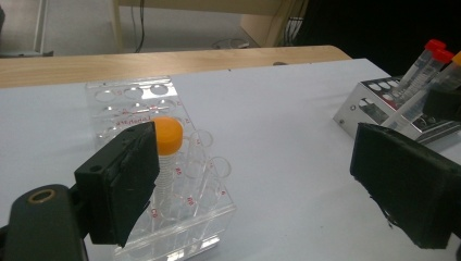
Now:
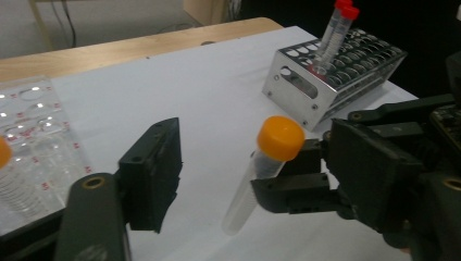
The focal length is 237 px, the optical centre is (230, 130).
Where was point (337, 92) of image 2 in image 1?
[422, 133]
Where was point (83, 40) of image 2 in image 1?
[148, 43]
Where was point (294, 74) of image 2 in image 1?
[372, 107]
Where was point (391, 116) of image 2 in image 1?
moved
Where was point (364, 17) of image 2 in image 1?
hidden
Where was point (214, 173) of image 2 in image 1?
[290, 188]
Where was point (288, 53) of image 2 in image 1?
[371, 87]
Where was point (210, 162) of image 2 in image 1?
[286, 177]
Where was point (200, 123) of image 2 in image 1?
[276, 138]
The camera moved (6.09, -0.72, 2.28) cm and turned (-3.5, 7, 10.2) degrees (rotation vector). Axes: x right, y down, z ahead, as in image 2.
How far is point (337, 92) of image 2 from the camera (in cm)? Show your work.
Match in image 1: (422, 133)
Lens distortion: small
With the camera's turn undone = (422, 133) rotated by (3.5, -7, -10.2) degrees = (376, 90)
Parallax in x = 376 - 337 = 39 px
Pixels from centre = 376 - 230 = 146 px
Depth = (focal length * move right - pixels from centre * move ahead) / parallax = (237 * 6.09 - 146 * 2.28) / 39 = (1443.33 - 332.88) / 39 = 1110.45 / 39 = 28.5 cm
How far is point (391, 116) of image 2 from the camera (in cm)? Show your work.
Match in image 1: it moved, so can't triangulate
Depth ≈ 13.9 cm
